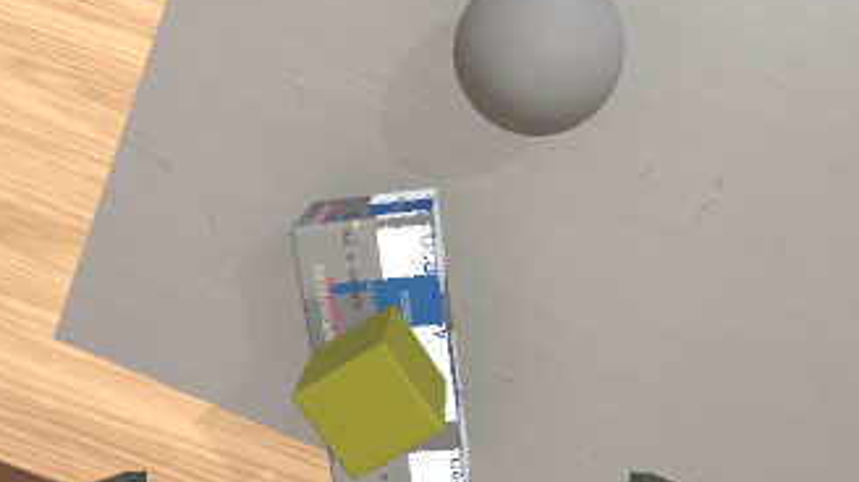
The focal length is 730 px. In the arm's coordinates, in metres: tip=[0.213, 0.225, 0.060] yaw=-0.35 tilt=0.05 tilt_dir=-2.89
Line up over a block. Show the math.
Block: at (373, 394)
Going straight down, the gripper lands at: (391, 457)
Error right in the picture ≈ -0.004 m
Error up in the picture ≈ 0.016 m
Picture right, in the arm's axes = (cos(yaw), sin(yaw)) = (cos(-0.35), sin(-0.35)) = (0.939, -0.343)
Picture up, in the arm's axes = (-sin(yaw), cos(yaw)) = (0.343, 0.939)
Move = error right · picture right + error up · picture up = -0.004 · (0.939, -0.343) + 0.016 · (0.343, 0.939) = (0.002, 0.016) m
New position = tip + move = (0.213, 0.225) + (0.002, 0.016) = (0.215, 0.241) m
Distance to move = √(0.002² + 0.016²) = 0.016 m
Already lined up (within 0.02 m)? 0.016 < 0.02, so yes
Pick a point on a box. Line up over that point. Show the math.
Box: at (357, 284)
Going straight down, the gripper lands at: (391, 457)
Error right in the picture ≈ -0.011 m
Error up in the picture ≈ 0.033 m
Picture right, in the arm's axes = (cos(yaw), sin(yaw)) = (cos(-0.35), sin(-0.35)) = (0.939, -0.343)
Picture up, in the arm's axes = (-sin(yaw), cos(yaw)) = (0.343, 0.939)
Move = error right · picture right + error up · picture up = -0.011 · (0.939, -0.343) + 0.033 · (0.343, 0.939) = (0.001, 0.035) m
New position = tip + move = (0.213, 0.225) + (0.001, 0.035) = (0.214, 0.260) m
Distance to move = √(0.001² + 0.035²) = 0.035 m
Already lined up (within 0.02 m)? 0.035 ≥ 0.02, so no
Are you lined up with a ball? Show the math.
Ball: at (538, 51)
Going straight down, the gripper lands at: (391, 457)
Error right in the picture ≈ 0.032 m
Error up in the picture ≈ 0.093 m
Picture right, in the arm's axes = (cos(yaw), sin(yaw)) = (cos(-0.35), sin(-0.35)) = (0.939, -0.343)
Picture up, in the arm's axes = (-sin(yaw), cos(yaw)) = (0.343, 0.939)
Move = error right · picture right + error up · picture up = 0.032 · (0.939, -0.343) + 0.093 · (0.343, 0.939) = (0.062, 0.076) m
New position = tip + move = (0.213, 0.225) + (0.062, 0.076) = (0.275, 0.301) m
Distance to move = √(0.062² + 0.076²) = 0.098 m
Lined up (within 0.02 m)? 0.098 ≥ 0.02, so no
